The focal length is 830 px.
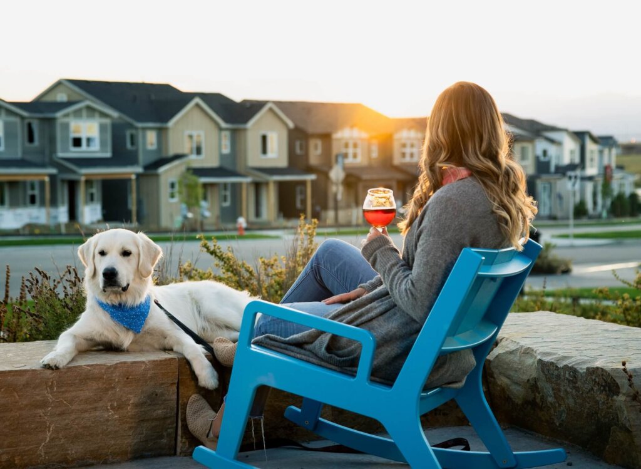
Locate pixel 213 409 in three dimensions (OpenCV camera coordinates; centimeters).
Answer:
(-56, 92, 436)

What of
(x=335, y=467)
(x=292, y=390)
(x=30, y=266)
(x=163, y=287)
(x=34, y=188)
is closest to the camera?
(x=292, y=390)

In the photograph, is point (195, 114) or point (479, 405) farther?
point (195, 114)

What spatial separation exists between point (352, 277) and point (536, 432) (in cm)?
139

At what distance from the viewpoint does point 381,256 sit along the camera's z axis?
3410 mm

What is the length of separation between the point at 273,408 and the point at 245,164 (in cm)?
4793

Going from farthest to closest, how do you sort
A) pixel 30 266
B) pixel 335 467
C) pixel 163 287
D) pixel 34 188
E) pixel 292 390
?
pixel 34 188, pixel 30 266, pixel 163 287, pixel 335 467, pixel 292 390

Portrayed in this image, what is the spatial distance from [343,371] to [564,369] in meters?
1.42

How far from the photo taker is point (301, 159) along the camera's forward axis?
5653cm

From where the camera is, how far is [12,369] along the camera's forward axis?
13.0ft

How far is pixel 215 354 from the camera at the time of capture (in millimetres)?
4320

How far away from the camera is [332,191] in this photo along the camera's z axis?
5547cm

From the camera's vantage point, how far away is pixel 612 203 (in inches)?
2606

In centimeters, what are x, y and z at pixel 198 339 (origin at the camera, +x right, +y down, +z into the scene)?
(-68, 58, 457)

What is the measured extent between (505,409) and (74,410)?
7.90 feet

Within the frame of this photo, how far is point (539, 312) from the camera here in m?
5.86

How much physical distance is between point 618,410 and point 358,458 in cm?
133

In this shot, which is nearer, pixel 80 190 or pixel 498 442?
pixel 498 442

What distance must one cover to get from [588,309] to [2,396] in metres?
8.42

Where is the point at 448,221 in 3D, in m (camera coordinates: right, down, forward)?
(0.50, -0.05, 3.21)

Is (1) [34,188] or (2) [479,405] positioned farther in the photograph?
(1) [34,188]

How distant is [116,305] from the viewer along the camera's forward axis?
14.3 feet

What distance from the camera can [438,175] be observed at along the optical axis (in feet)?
11.4
